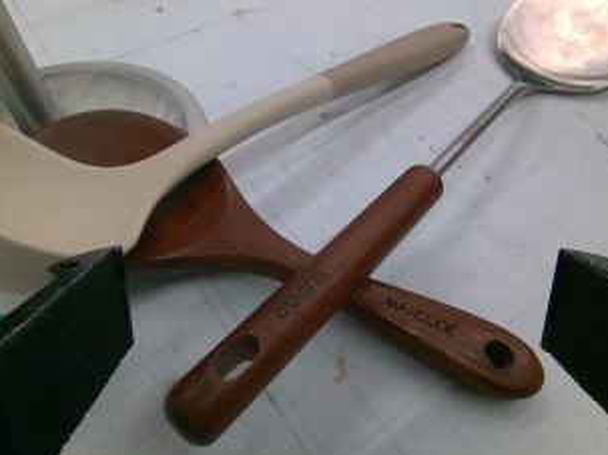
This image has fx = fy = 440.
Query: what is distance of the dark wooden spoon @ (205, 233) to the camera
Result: about 16.3 cm
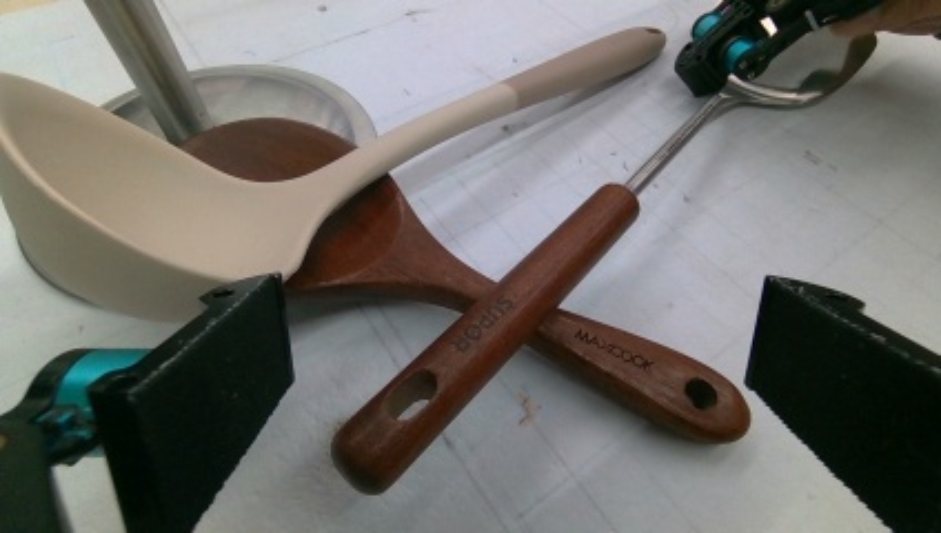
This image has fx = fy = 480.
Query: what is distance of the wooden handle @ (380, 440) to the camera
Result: about 11.8 cm
